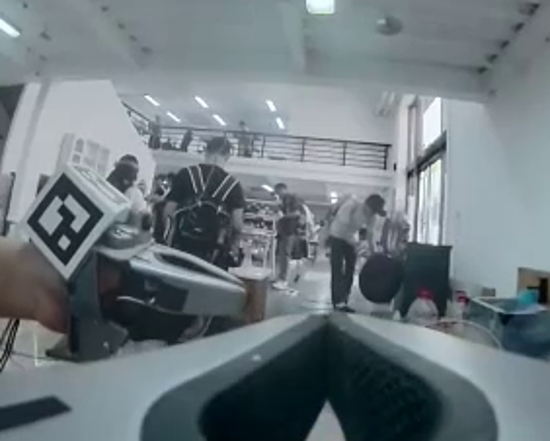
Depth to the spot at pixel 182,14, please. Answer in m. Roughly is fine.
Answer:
2.3 m
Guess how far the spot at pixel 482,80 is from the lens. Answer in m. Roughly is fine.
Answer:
2.3 m
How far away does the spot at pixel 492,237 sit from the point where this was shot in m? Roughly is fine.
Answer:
2.3 m
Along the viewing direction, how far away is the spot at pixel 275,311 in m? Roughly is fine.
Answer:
3.1 m
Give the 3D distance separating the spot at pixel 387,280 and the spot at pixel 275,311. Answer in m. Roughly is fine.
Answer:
1.2 m
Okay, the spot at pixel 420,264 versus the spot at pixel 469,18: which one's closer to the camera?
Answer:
the spot at pixel 469,18
